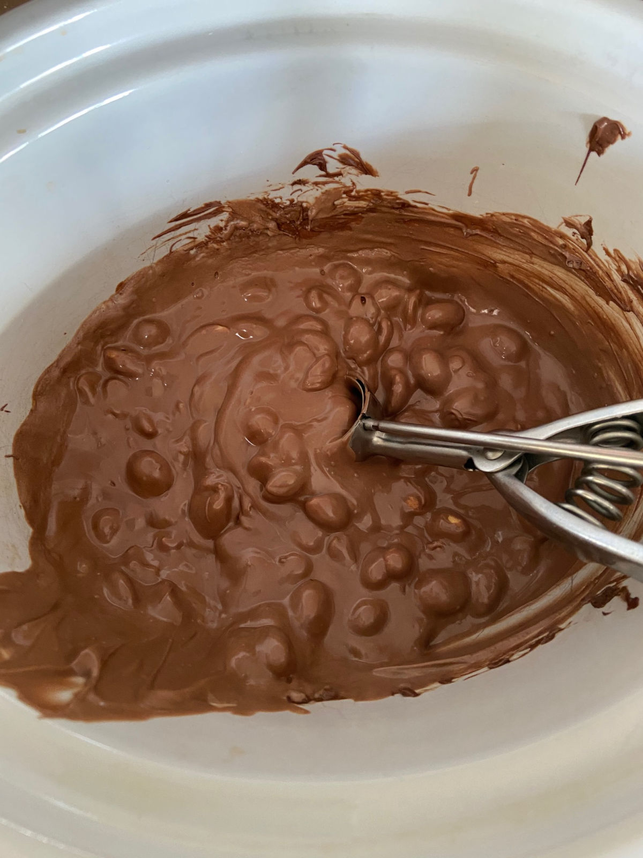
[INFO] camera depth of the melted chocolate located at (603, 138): 0.229 metres
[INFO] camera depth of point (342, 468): 0.259 metres
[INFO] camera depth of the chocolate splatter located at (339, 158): 0.256 metres
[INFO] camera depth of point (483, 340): 0.279 metres
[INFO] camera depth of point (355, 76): 0.232 metres
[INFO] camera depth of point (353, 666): 0.246 metres
